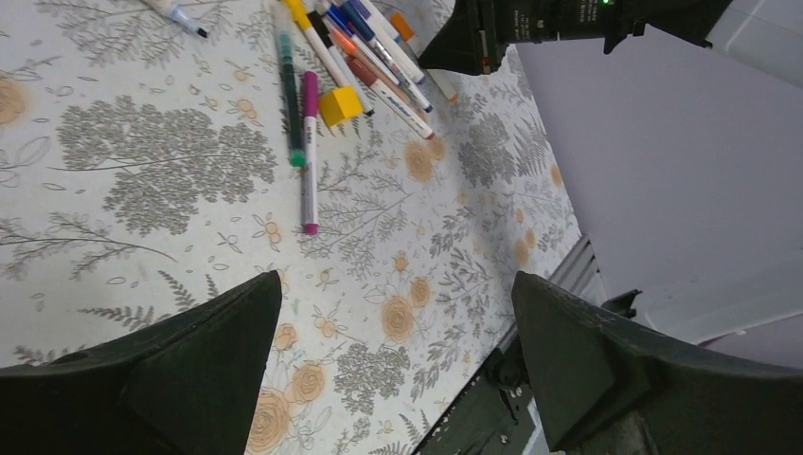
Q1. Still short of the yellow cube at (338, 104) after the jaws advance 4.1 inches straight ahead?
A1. yes

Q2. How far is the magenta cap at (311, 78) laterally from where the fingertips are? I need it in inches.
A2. 3.0 inches to the left

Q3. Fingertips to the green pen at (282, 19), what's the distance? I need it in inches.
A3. about 12.0 inches

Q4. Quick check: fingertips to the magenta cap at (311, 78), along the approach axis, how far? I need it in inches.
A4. about 9.6 inches

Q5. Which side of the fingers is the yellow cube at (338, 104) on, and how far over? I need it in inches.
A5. 2.1 inches to the left

